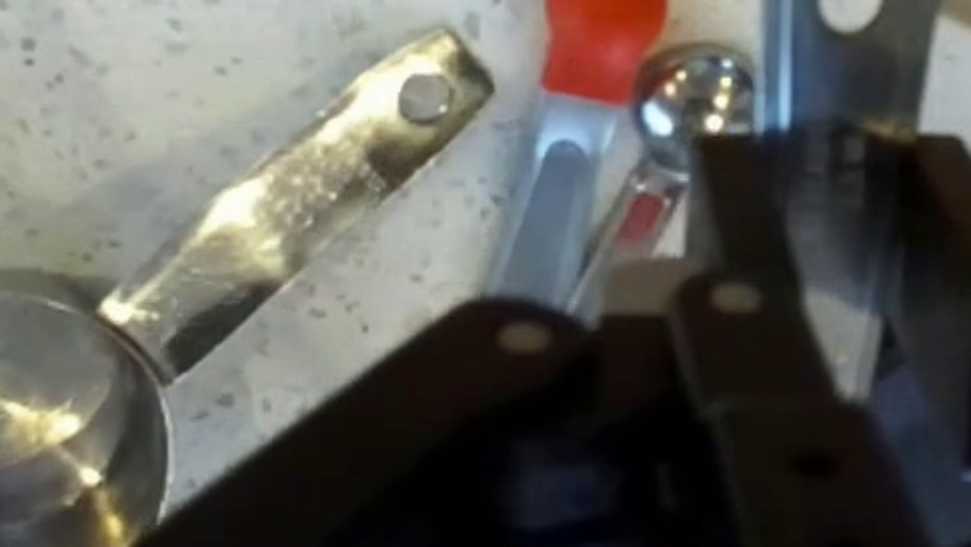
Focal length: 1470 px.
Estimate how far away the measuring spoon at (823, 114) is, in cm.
17.5
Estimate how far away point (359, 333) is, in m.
0.26
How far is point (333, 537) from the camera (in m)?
0.10
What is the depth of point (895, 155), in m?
0.17
